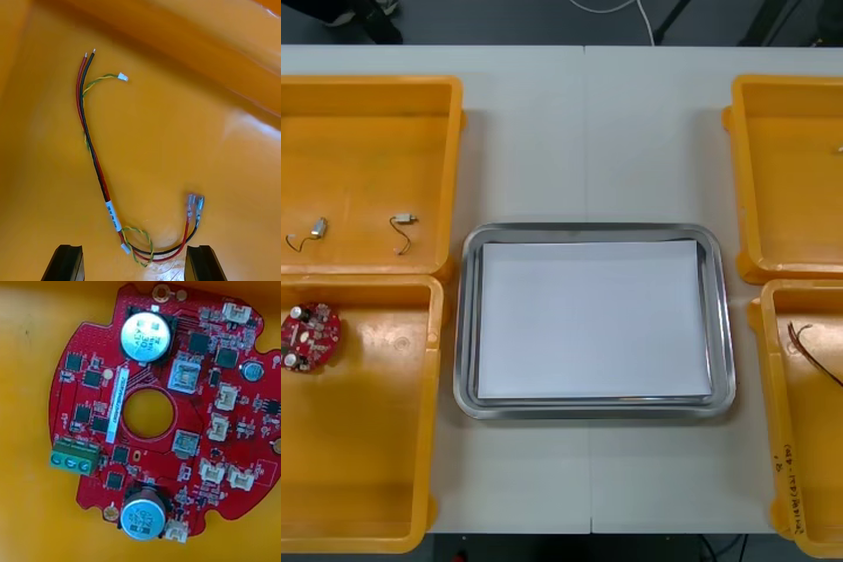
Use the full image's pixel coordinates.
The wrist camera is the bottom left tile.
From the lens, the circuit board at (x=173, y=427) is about 16.3 centimeters away.
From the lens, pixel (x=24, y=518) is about 17.8 centimeters away.
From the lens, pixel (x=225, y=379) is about 15.8 centimeters away.
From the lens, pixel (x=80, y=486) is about 17.0 centimeters away.
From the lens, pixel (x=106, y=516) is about 17.2 centimeters away.
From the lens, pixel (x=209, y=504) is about 16.7 centimeters away.
